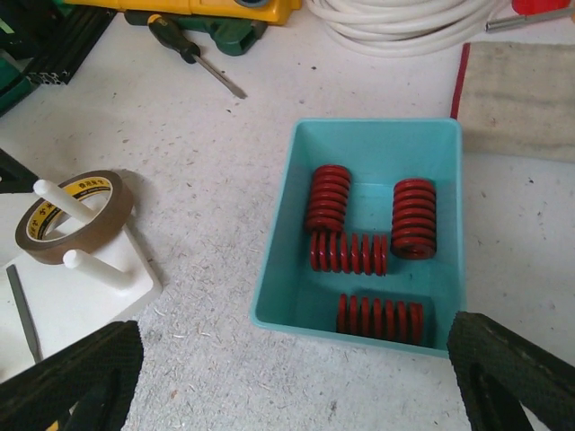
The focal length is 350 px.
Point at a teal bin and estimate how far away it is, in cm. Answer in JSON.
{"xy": [382, 152], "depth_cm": 25.1}
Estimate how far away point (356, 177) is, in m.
0.282
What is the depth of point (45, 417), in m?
0.062
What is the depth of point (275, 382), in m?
0.234
